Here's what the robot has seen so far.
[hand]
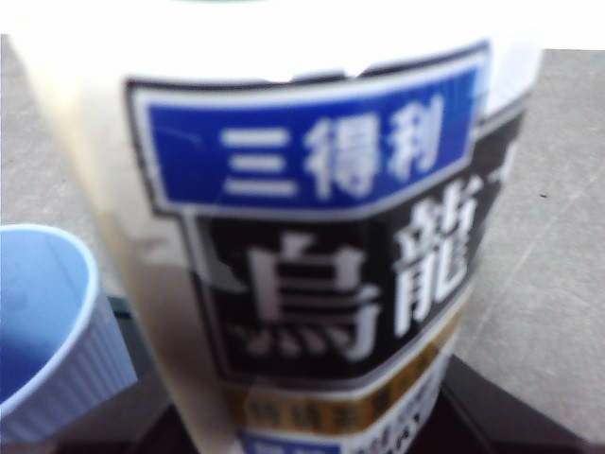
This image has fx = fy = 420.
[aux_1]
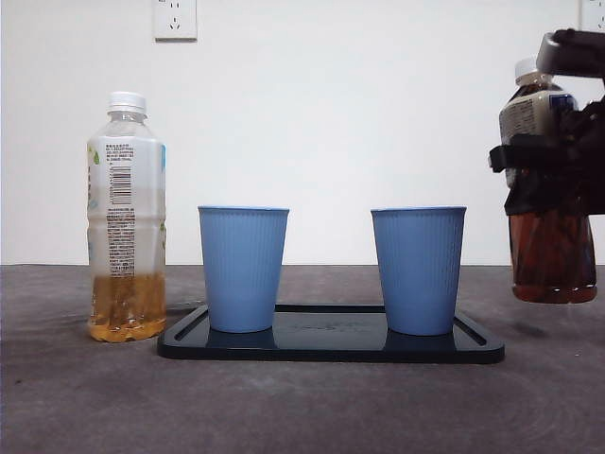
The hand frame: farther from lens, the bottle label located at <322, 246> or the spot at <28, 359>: the spot at <28, 359>
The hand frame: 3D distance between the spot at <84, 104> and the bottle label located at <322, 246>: 2.8 cm
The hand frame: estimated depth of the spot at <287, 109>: 4.1 cm
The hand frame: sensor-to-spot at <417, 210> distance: 4.8 cm
